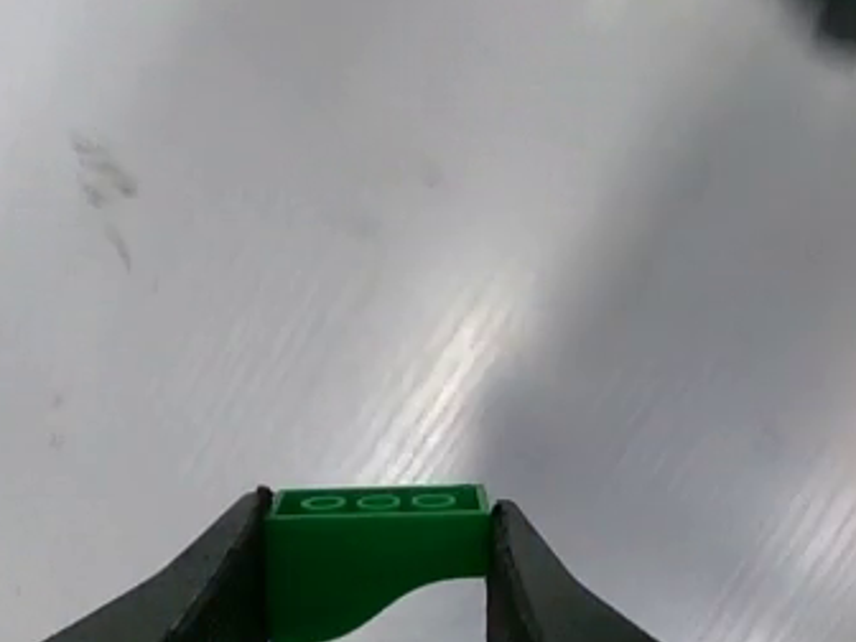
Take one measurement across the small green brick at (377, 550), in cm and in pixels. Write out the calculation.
Actual size ≈ 1.7 cm
Endpoints: (375, 487), (380, 611)
Size in the image = √((380 − 375)² + (611 − 487)²) = 124 px
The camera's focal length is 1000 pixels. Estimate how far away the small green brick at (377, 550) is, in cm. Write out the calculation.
Distance from the camera = focal length × actual size ÷ size in the image = 1000 × 1.7 ÷ 124 = 13.7 cm
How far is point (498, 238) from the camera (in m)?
0.281
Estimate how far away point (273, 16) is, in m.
0.285
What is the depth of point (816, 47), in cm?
26.6
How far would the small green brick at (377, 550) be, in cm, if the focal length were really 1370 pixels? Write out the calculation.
Distance from the camera = focal length × actual size ÷ size in the image = 1370 × 1.7 ÷ 124 = 18.8 cm
